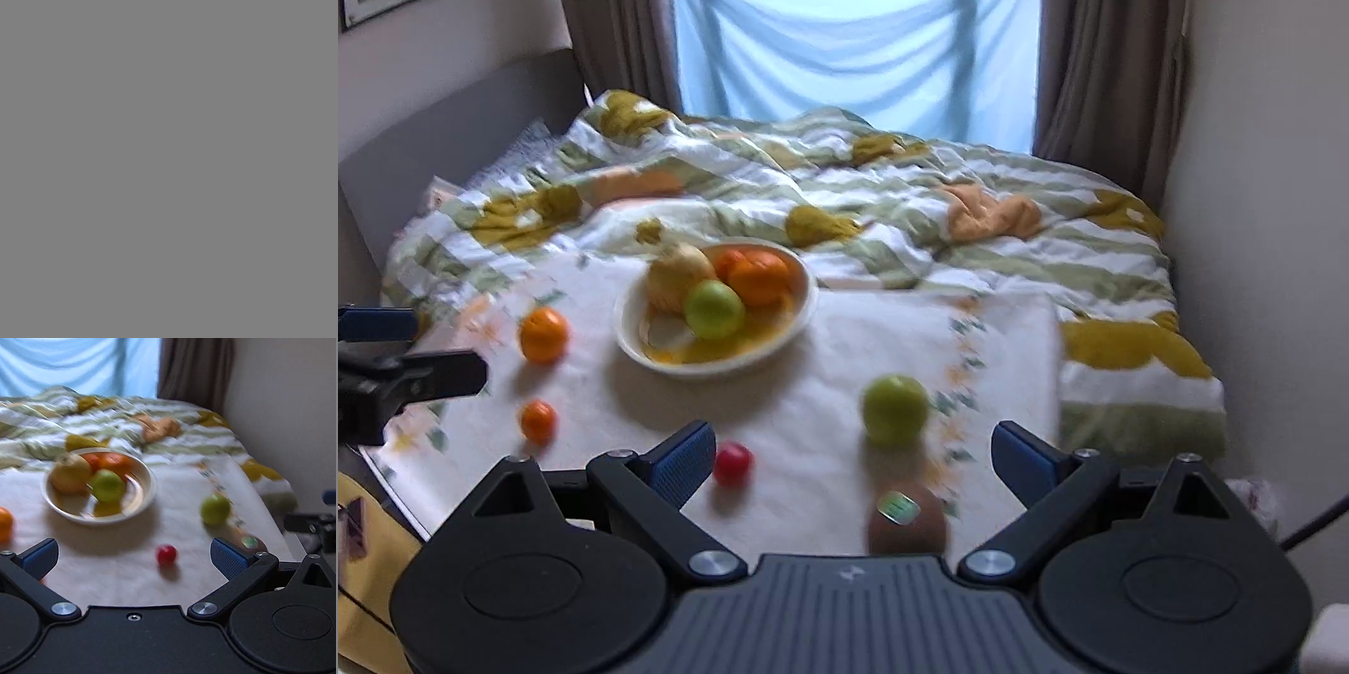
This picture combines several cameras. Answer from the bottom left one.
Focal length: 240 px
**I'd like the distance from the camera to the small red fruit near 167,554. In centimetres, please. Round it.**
31

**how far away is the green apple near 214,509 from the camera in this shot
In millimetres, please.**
370

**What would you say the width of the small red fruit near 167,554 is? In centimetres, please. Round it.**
3

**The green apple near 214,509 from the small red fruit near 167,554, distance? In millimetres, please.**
115

